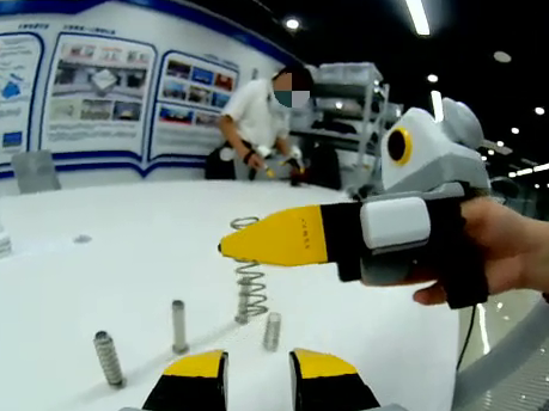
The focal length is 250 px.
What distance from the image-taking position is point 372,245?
101 millimetres

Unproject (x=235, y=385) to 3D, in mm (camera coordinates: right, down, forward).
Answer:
(-31, 153, 176)

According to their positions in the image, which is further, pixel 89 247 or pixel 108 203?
pixel 108 203

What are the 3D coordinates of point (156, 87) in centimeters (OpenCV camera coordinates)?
(-104.3, -110.7, 195.8)

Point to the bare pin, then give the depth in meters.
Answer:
(180,326), 0.194 meters

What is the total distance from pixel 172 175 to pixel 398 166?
8.148 ft

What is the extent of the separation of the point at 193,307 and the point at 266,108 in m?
1.474

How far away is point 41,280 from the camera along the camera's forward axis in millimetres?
230

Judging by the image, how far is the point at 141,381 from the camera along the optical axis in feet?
0.500

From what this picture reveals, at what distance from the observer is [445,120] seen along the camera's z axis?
14.0cm

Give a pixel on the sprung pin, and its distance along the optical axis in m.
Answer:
[110,356], 0.132 m

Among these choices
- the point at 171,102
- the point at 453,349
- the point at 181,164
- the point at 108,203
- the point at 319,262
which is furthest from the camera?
the point at 181,164

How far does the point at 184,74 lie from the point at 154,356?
254.4 centimetres

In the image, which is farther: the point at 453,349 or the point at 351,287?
the point at 351,287

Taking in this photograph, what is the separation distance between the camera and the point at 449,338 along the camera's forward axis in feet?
0.866

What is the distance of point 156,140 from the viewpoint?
2.126 meters

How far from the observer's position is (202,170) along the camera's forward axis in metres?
2.660

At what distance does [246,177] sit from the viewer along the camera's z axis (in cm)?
160.3
